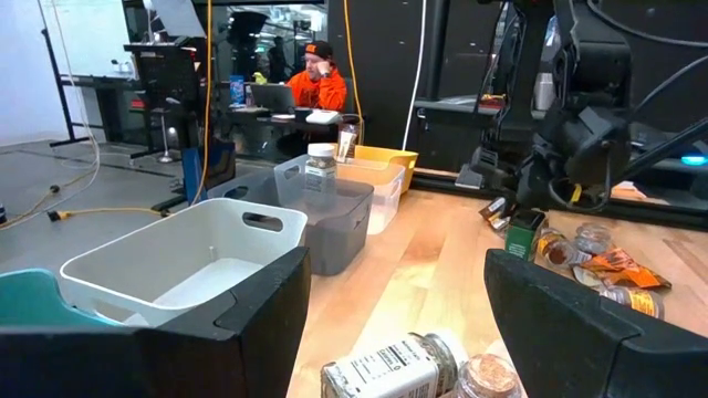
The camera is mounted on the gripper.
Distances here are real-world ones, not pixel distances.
As the crow flies, the spot at [323, 165] to the spot at [372, 224] is 13 cm.
Measured point to point, the spot at [4, 144] and the spot at [490, 215] are 498 cm apart.
In this image, the depth of the spot at [448, 100] is roughly 120 cm.
The straight-line distance between the spot at [448, 100] and the spot at [381, 59] is 108 cm.
The distance between the lens and the spot at [4, 144] is 367 cm.
Along the camera's viewing axis, the spot at [323, 165] is 59 cm out.
In camera coordinates, the spot at [372, 224] has a depth of 55 cm.
Looking through the camera, the spot at [381, 59] is about 213 cm away.
